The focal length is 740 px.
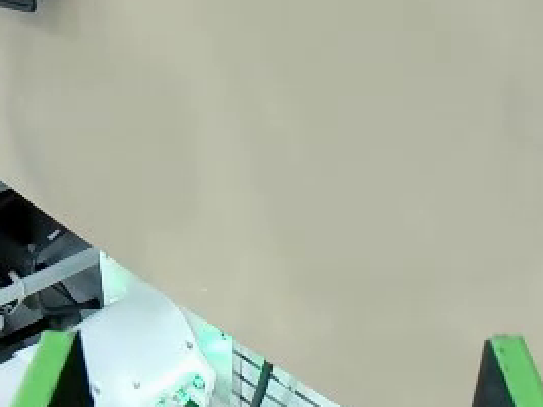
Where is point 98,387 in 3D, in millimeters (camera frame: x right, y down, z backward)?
(-181, 196, -738)

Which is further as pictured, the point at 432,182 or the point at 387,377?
the point at 387,377

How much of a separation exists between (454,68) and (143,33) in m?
0.236

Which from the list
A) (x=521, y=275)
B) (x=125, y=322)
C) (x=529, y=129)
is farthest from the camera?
(x=125, y=322)

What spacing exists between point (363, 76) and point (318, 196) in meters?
0.082

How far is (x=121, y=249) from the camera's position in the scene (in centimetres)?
59.2

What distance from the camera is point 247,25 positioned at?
1.345 ft

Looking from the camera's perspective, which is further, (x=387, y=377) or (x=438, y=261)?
(x=387, y=377)

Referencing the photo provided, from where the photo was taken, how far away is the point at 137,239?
57.0cm

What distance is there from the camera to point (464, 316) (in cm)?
37.1

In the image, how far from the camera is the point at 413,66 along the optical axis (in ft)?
1.122

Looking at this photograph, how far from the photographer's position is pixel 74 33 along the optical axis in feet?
1.772

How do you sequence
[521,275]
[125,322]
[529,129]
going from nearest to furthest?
[529,129], [521,275], [125,322]

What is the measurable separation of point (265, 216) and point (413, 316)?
0.115m

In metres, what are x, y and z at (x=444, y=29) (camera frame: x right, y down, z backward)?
(0.080, -0.080, -0.323)

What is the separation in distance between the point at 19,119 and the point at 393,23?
0.432 meters

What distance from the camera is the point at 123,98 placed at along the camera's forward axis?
51.9cm

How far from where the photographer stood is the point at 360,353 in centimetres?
43.4

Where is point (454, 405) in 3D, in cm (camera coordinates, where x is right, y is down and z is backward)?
(10.4, 11.6, -39.6)

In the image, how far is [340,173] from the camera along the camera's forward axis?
398 millimetres

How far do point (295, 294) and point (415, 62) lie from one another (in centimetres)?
18.0

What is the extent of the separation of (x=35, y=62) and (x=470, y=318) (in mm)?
424

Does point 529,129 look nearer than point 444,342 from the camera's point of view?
Yes
